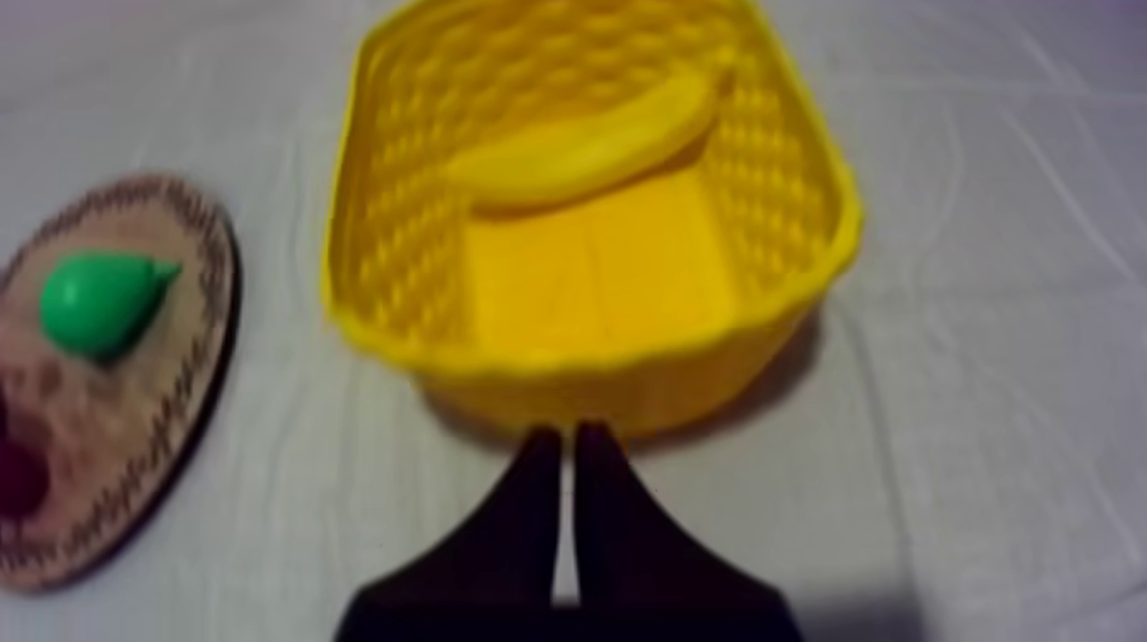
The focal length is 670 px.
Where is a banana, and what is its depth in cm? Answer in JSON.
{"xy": [567, 159], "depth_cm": 33.9}
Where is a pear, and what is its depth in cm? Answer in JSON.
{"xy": [104, 285], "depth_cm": 29.9}
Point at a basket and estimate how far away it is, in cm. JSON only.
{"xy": [606, 308], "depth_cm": 31.2}
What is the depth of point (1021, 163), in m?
0.345
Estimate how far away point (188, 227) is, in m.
0.360
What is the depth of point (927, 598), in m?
0.230
